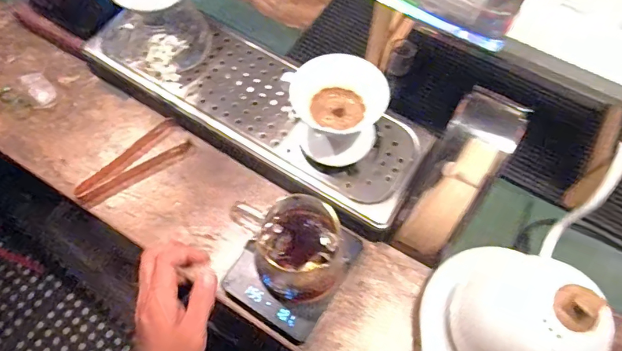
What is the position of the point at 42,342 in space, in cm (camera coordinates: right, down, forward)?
(-77.3, 47.8, 127.3)

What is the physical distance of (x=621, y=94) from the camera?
449 millimetres

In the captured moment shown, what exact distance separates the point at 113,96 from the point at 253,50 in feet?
0.750

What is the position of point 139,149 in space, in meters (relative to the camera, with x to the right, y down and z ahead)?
(-0.248, -0.038, 0.639)

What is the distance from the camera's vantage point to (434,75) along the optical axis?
2.025ft

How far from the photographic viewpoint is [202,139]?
0.636m

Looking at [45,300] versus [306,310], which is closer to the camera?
[306,310]

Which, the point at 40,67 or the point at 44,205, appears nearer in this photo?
the point at 40,67

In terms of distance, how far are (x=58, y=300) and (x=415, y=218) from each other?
1209 mm

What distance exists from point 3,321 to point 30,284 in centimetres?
11.9

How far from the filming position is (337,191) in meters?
0.579

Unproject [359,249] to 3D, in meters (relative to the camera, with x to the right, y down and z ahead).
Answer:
(0.064, 0.099, 0.588)

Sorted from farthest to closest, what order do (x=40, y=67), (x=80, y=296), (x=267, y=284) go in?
(x=80, y=296) > (x=40, y=67) > (x=267, y=284)

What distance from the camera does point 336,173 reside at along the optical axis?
1.934 ft

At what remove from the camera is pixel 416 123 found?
2.121ft

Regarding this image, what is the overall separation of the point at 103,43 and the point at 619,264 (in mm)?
786

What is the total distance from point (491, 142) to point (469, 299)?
17.4 centimetres

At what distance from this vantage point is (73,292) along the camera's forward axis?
131.7 centimetres

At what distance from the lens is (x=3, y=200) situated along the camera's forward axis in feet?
4.566

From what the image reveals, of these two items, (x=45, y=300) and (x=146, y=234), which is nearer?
(x=146, y=234)

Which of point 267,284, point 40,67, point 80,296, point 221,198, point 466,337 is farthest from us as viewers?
point 80,296

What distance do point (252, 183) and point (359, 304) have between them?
8.63 inches

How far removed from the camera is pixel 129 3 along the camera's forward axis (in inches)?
22.30
